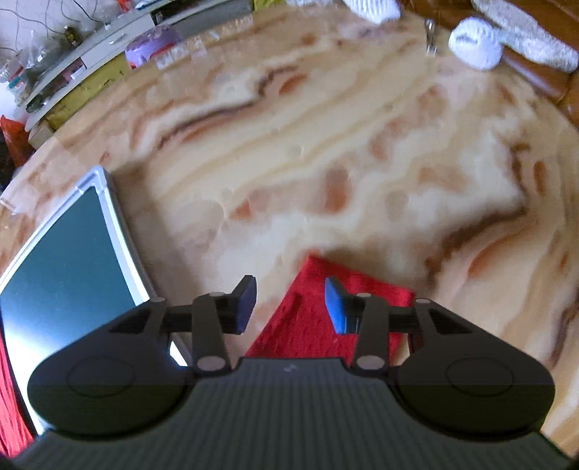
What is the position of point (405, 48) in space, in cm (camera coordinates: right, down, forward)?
(16.4, -25.4, 30.7)

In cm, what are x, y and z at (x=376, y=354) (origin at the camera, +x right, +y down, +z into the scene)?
(2.1, 3.3, 5.9)

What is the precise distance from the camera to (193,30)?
1.261 m

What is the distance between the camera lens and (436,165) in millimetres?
213

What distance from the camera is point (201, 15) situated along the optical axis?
1.210 m

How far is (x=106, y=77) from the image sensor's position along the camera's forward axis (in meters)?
1.138

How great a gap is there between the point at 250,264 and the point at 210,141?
0.443 feet

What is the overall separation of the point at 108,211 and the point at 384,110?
29.1cm

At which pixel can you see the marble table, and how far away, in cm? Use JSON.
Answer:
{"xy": [326, 163], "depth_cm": 22.4}

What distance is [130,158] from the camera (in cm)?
25.7

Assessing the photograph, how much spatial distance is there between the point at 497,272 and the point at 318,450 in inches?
8.17

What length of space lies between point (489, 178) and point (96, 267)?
369 mm

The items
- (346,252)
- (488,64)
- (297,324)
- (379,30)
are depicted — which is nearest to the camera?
(297,324)

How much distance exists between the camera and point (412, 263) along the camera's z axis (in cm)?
18.2

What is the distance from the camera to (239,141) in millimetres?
246

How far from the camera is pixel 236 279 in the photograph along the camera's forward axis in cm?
18.7

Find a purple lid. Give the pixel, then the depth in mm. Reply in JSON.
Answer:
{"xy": [152, 47], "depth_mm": 902}

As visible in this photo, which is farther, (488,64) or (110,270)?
(488,64)

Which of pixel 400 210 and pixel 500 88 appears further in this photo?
pixel 500 88
